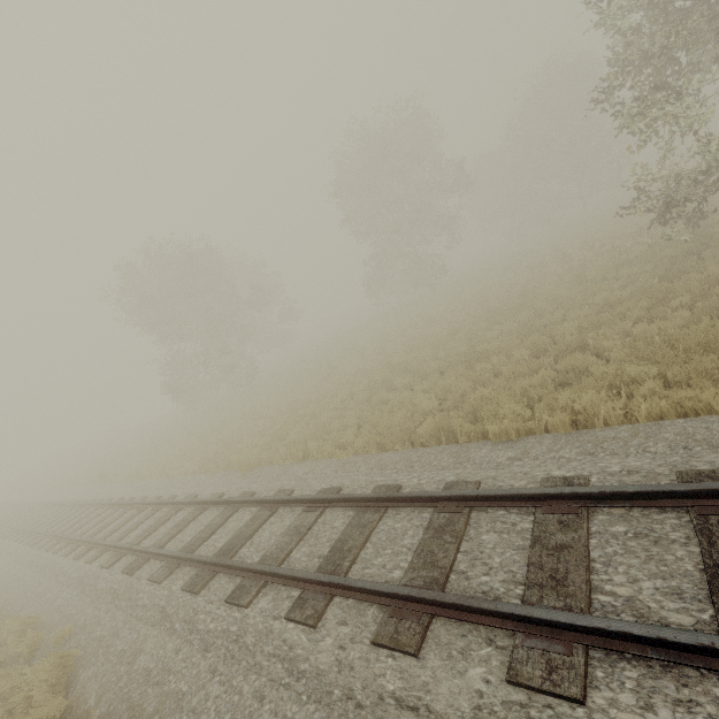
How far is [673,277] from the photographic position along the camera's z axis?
1077 centimetres

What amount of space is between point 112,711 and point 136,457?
67.8ft

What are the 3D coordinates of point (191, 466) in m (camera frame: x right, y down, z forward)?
(-6.60, 4.21, 14.49)

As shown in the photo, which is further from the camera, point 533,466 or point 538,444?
point 538,444

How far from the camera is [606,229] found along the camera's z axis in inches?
878

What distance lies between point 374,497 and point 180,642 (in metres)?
3.45

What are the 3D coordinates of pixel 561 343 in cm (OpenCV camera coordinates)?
(515, -40, 933)

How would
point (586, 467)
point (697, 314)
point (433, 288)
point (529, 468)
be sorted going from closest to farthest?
1. point (586, 467)
2. point (529, 468)
3. point (697, 314)
4. point (433, 288)

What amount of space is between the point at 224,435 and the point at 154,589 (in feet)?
34.7

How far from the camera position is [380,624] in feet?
12.7

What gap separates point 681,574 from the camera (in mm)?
3077

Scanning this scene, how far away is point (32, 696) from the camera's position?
6028 millimetres

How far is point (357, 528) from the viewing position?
5.58 metres

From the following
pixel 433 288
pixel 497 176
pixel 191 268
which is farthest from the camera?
pixel 497 176

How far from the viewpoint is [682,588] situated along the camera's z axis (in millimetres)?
2978

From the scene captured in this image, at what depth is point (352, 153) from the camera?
3138 cm

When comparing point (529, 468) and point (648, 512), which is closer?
point (648, 512)

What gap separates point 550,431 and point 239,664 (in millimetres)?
5933

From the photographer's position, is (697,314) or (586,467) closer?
(586,467)

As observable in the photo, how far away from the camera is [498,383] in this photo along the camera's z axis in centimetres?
899

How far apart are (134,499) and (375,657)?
1261 cm
